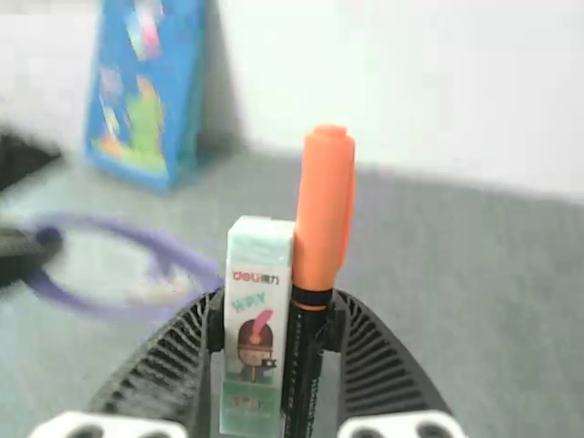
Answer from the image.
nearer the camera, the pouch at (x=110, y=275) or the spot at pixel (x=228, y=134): The pouch at (x=110, y=275).
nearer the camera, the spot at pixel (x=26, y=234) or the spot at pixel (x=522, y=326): The spot at pixel (x=26, y=234).
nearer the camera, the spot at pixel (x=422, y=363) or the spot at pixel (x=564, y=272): The spot at pixel (x=422, y=363).
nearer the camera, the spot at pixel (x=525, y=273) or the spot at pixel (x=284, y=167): The spot at pixel (x=525, y=273).
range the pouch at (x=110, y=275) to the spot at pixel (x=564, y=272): 0.46 meters.
